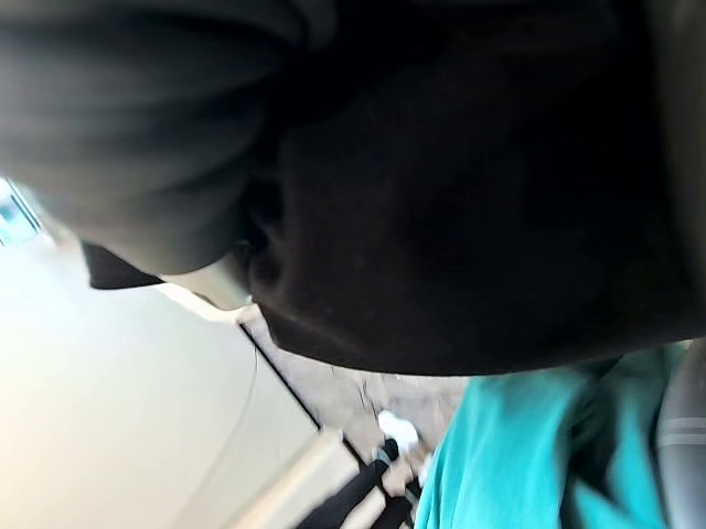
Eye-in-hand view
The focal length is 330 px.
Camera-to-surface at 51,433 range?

1207 millimetres.

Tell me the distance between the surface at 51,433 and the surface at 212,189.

1643 millimetres.

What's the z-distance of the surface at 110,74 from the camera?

77 millimetres.

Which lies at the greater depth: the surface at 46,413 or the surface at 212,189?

The surface at 46,413.

